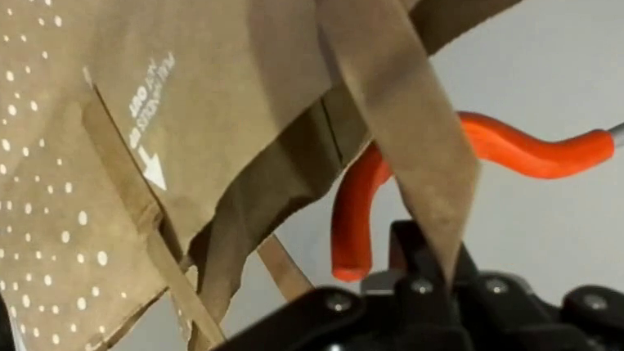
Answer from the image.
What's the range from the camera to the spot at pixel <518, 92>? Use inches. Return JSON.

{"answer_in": 29.7}

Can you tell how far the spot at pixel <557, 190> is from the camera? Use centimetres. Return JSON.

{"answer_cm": 72.5}

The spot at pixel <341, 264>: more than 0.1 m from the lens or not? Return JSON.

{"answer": true}

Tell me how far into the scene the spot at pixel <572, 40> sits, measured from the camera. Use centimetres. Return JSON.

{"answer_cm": 67.1}

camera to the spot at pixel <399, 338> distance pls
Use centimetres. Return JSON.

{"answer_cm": 10.1}

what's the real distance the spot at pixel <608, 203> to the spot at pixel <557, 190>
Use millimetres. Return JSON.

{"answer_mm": 61}

